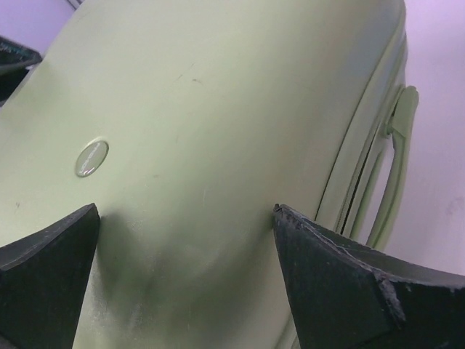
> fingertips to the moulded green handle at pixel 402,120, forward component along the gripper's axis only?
104mm
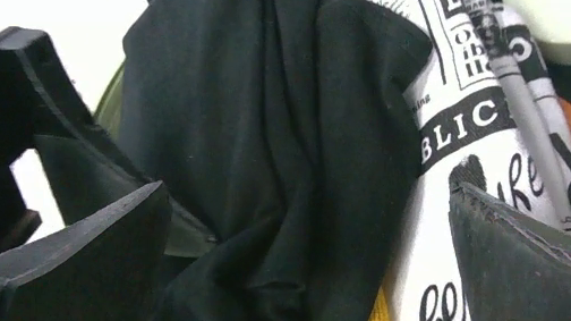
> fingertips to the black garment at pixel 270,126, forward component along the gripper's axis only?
54mm
